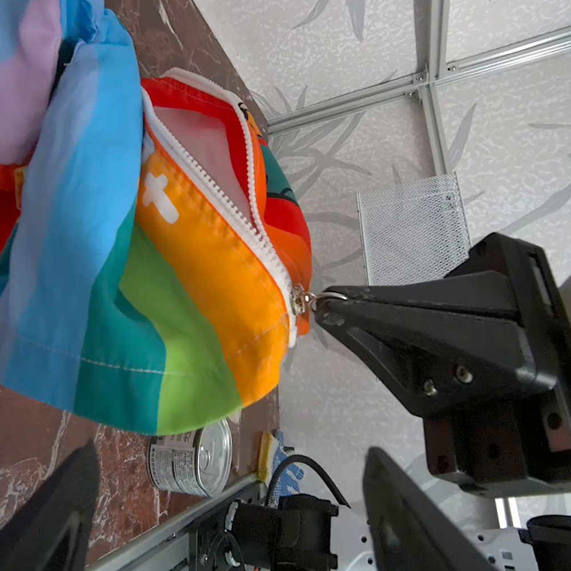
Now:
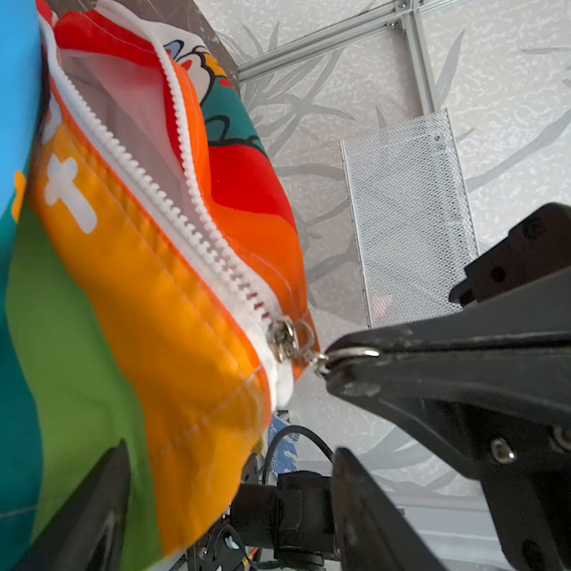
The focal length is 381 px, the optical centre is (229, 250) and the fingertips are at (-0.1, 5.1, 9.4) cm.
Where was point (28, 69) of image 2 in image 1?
[137, 116]
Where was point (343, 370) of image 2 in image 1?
[323, 304]
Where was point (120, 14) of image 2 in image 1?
[199, 82]
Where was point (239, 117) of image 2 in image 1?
[273, 167]
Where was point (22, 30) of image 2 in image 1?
[134, 91]
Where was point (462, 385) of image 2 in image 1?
[393, 323]
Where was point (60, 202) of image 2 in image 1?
[152, 204]
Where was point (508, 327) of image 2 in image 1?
[432, 298]
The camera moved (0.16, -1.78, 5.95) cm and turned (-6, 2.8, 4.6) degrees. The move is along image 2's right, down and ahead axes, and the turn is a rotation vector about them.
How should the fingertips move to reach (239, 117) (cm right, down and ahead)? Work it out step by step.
In image 1: (273, 167)
Lens distortion: small
Without the rotation = (273, 167) rotated by (6, -2.8, -4.6) degrees = (247, 122)
Shift in x = 247 - 239 = 8 px, too small to triangulate
Depth by eye ≈ 18.7 cm
Right of the camera ≈ 0.5 cm
Down from the camera ≈ -6.1 cm
From the fingertips = (right, down, depth) - fingertips = (0.5, -6.1, 18.7) - (-0.1, 5.1, 9.4) = (0.6, -11.2, 9.3) cm
Is that point where the fingertips would close? no
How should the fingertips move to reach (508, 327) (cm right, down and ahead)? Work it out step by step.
In image 1: (432, 298)
Lens distortion: small
Without the rotation = (432, 298) rotated by (6, -2.8, -4.6) degrees = (409, 242)
Shift in x = 409 - 508 = -99 px
Pixels from centre = 409 - 229 = 180 px
Depth = (focal length × move right - pixels from centre × move ahead) / shift = (381 × 0.16 - 180 × 5.95) / (-99) = (60.96 - 1071) / (-99) = -1010.04 / (-99) = 10.2 cm
Right of the camera ≈ 7.5 cm
Down from the camera ≈ 1.9 cm
From the fingertips = (right, down, depth) - fingertips = (7.5, 1.9, 10.2) - (-0.1, 5.1, 9.4) = (7.6, -3.2, 0.8) cm
Is that point where the fingertips would close? no
